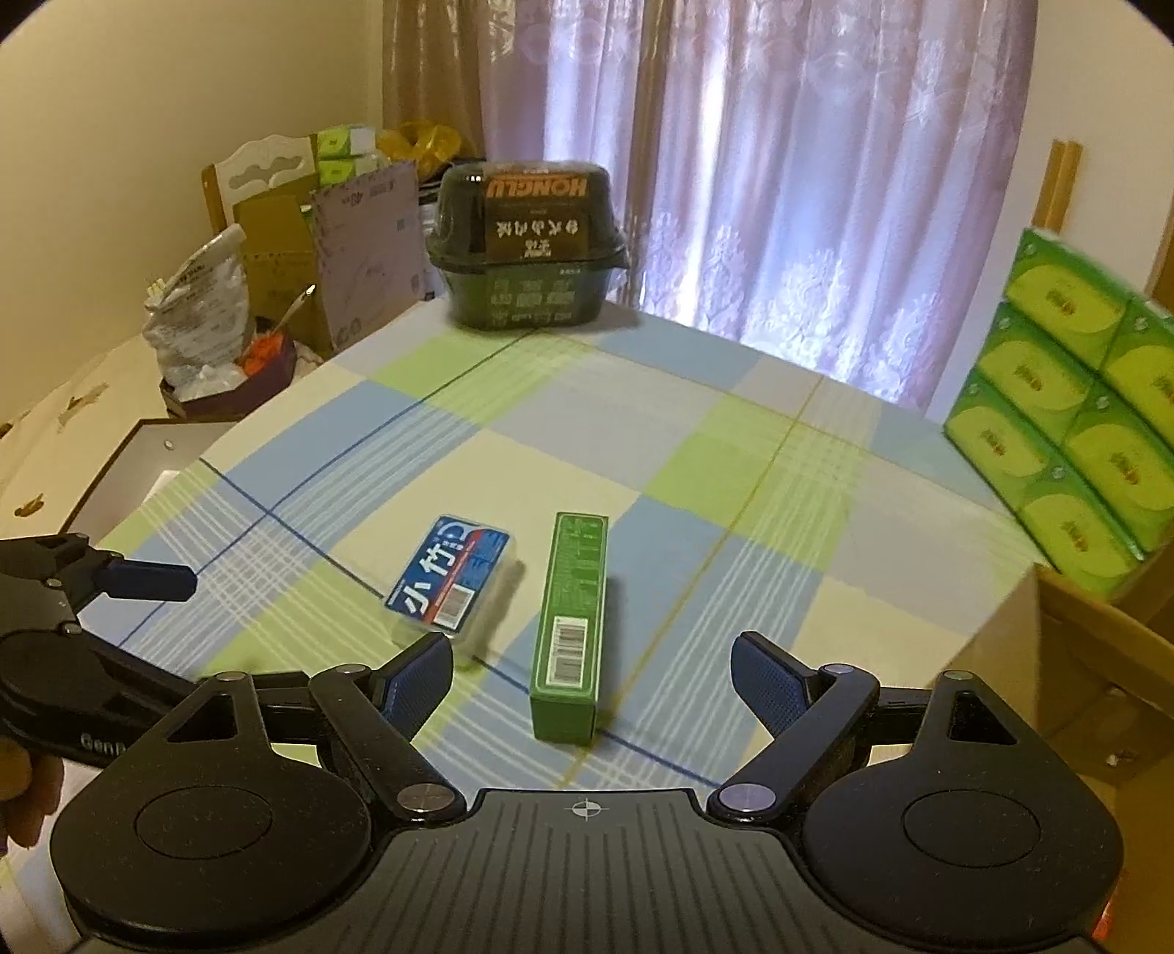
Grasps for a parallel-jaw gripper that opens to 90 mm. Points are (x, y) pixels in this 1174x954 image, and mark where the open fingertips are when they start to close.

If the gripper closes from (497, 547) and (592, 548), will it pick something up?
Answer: No

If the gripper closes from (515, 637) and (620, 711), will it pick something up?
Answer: Yes

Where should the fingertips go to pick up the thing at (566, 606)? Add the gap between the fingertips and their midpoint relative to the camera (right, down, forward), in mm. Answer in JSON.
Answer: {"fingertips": [[523, 625], [619, 633]], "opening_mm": 52, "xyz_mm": [-7, 65, 291]}

